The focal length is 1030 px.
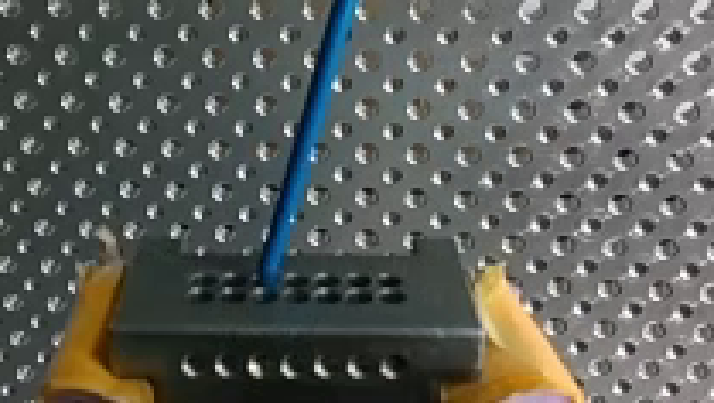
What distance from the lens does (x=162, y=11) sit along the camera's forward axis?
393 millimetres

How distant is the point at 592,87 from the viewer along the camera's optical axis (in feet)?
1.298

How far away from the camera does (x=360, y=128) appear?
16.08 inches

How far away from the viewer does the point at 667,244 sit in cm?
43.1

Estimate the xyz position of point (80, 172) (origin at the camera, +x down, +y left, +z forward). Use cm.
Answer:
(-1.2, 11.6, 42.5)

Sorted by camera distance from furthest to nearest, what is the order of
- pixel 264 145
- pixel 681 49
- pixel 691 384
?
pixel 691 384 → pixel 264 145 → pixel 681 49

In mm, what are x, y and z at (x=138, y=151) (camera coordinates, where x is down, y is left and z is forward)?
(-20, 90, 419)

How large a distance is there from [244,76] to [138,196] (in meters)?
0.072

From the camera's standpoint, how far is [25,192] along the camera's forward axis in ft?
1.415

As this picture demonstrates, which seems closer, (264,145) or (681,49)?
(681,49)

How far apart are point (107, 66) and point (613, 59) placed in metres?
0.195

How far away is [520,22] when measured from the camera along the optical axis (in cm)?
38.5

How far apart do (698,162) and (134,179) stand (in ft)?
0.739

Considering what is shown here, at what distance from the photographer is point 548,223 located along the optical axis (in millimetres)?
426

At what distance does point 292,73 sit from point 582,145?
11.6cm

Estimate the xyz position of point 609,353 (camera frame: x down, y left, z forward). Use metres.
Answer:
(0.065, -0.108, 0.454)

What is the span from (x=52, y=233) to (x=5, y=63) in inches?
3.15

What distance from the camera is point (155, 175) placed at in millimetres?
424

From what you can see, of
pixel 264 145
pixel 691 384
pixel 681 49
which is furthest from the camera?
pixel 691 384

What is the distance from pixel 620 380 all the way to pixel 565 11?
0.571 ft

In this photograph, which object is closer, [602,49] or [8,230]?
[602,49]

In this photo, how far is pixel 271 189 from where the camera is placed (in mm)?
428
